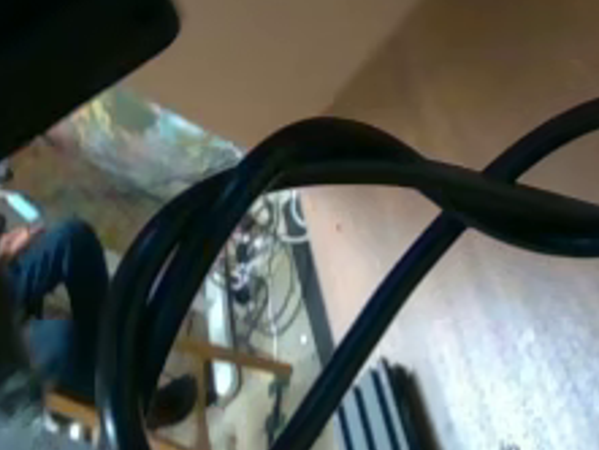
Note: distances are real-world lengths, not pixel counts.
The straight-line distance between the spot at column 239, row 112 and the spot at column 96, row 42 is 78.4 cm.
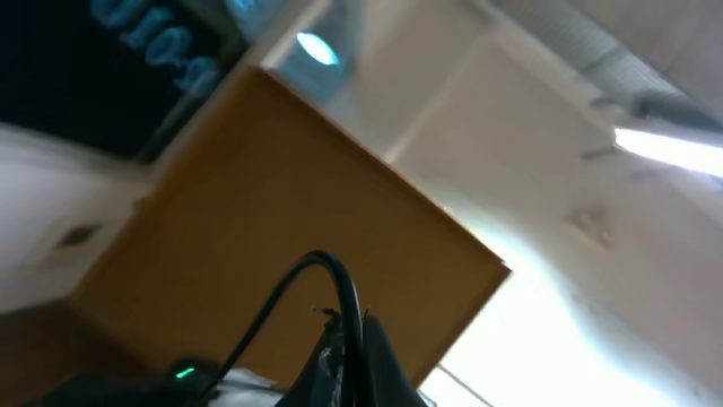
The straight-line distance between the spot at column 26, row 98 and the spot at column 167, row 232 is 46.1 cm.
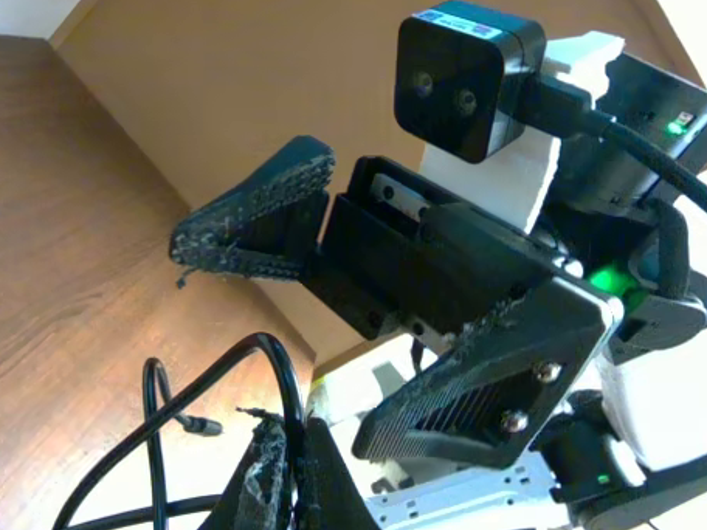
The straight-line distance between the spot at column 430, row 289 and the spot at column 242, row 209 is 8.1 cm.
